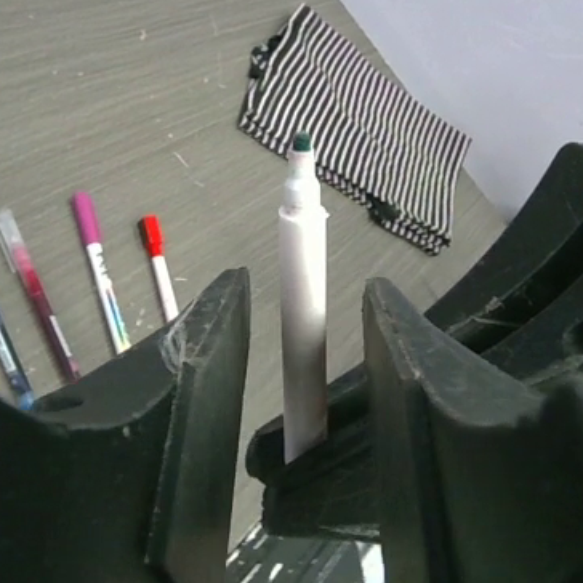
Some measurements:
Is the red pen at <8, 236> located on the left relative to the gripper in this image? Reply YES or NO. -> YES
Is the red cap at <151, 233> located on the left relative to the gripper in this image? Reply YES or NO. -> YES
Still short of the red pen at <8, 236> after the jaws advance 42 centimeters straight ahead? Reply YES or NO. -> NO
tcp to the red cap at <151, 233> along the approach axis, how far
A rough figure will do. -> 0.21 meters
